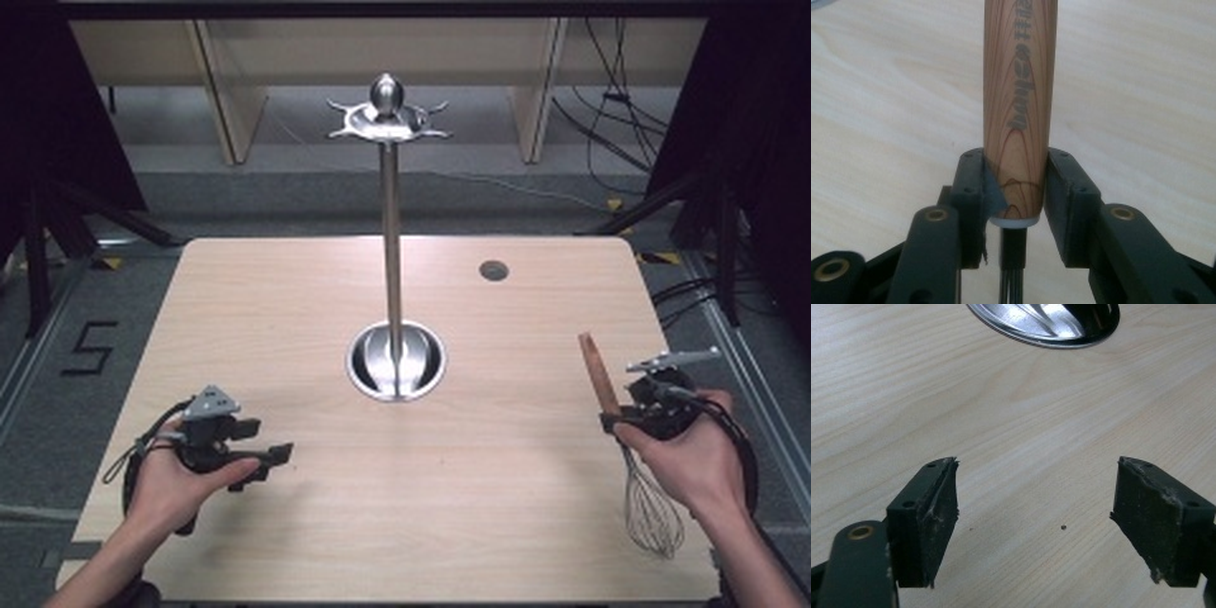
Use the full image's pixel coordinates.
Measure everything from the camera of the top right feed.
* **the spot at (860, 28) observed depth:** 22.3 cm.
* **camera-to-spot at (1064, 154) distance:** 10.1 cm.
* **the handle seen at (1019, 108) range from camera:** 8.8 cm.
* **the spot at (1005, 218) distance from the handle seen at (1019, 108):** 3.8 cm.
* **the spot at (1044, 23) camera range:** 8.4 cm.
